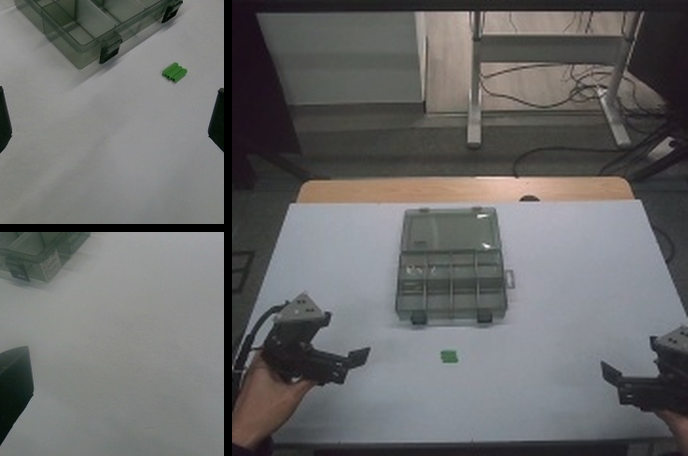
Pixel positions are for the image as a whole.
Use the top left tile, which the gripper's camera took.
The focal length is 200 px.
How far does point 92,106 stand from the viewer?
0.681 feet

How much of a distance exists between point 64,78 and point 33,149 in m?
0.08

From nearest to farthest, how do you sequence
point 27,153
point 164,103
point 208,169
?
point 27,153 → point 208,169 → point 164,103

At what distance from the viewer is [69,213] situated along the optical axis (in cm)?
16.2

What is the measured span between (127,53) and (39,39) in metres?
0.11

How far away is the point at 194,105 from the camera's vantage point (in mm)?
237

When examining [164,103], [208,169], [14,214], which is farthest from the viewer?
[164,103]

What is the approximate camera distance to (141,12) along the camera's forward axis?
223 millimetres

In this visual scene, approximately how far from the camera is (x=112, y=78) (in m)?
0.23

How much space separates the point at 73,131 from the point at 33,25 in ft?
0.47

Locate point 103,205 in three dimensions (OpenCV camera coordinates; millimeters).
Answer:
(-8, 79, 170)

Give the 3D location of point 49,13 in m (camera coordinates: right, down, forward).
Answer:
(-0.066, -0.105, 0.211)

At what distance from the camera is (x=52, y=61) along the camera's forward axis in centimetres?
22.2

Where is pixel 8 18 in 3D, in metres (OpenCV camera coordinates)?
(-0.125, -0.114, 0.236)

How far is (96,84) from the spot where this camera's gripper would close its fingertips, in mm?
116

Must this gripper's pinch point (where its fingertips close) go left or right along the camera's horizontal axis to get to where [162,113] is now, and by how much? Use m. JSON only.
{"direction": "right", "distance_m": 0.057}

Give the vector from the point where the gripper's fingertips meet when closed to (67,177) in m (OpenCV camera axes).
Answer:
(-0.036, 0.062, 0.066)

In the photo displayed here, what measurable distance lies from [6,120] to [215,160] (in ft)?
0.67

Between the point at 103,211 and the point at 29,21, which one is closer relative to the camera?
the point at 103,211

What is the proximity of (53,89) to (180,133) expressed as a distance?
0.14 meters

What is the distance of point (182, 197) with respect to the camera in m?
0.19

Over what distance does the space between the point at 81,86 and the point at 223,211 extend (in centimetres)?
18.1

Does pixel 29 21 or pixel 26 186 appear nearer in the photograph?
pixel 26 186

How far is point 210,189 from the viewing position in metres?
0.20

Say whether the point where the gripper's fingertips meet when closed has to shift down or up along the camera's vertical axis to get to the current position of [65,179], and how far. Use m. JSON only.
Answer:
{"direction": "down", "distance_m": 0.063}

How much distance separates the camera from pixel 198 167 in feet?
0.67

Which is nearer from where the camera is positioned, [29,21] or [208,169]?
[208,169]
